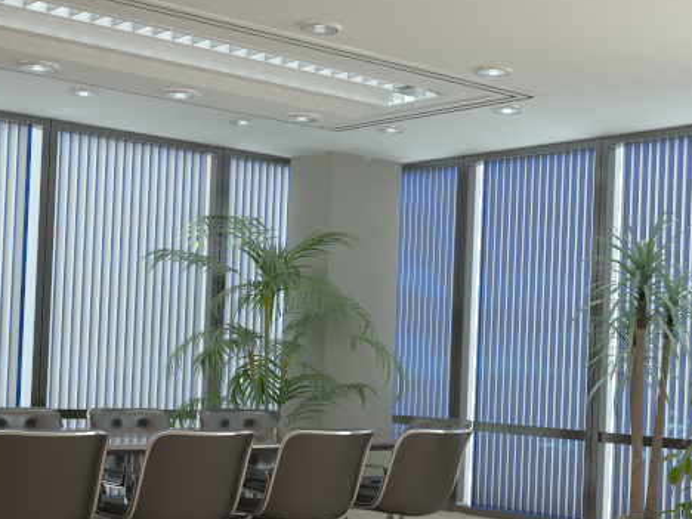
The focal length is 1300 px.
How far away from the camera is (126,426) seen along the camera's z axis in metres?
9.07

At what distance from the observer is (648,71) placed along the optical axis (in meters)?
7.83

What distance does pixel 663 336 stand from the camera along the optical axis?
31.6ft

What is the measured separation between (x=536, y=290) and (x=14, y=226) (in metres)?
4.17

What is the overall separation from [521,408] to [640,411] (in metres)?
2.15

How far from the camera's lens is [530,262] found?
10.6 metres

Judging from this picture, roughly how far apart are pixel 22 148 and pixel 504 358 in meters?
4.20

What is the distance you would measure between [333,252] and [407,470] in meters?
3.70

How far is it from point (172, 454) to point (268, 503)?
0.83 metres

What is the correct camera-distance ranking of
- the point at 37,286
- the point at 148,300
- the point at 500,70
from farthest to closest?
the point at 148,300, the point at 37,286, the point at 500,70

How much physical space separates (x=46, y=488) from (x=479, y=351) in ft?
18.0

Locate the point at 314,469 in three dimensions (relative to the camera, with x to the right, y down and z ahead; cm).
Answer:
(-18, 118, 725)

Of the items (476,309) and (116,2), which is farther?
(476,309)

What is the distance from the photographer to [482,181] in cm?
1119

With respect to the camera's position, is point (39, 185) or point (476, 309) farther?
point (476, 309)

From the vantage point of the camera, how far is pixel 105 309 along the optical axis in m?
10.7

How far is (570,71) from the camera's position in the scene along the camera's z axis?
7.92 metres

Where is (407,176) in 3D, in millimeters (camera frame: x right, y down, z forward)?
(565, -752, 11994)

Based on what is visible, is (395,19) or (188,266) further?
(188,266)

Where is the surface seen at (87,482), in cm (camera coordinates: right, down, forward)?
(-128, 111, 645)

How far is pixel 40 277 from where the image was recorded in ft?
33.5

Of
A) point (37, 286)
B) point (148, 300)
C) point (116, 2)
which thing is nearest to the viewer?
point (116, 2)

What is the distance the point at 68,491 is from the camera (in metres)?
6.36
